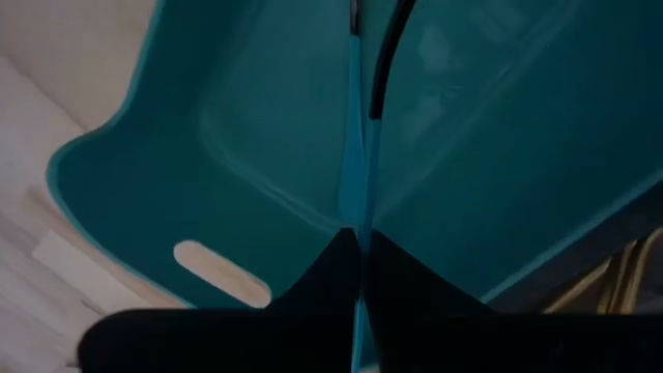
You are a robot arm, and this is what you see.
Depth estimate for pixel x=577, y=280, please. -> ~190 mm.
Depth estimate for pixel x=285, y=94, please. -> ~168 mm.
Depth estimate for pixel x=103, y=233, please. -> ~125 mm.
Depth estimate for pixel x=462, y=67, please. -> ~151 mm.
